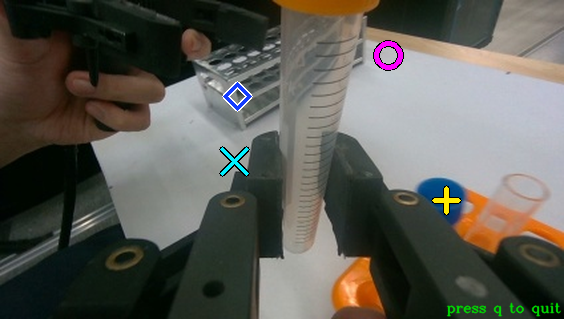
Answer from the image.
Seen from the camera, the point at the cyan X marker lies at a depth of 33.6 centimetres.
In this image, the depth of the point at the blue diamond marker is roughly 35.8 centimetres.
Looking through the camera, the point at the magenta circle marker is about 48.2 centimetres away.
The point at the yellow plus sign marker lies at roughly 19.8 centimetres from the camera.
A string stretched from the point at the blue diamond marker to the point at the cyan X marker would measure 8.4 centimetres.
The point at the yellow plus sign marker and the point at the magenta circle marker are 35.4 centimetres apart.
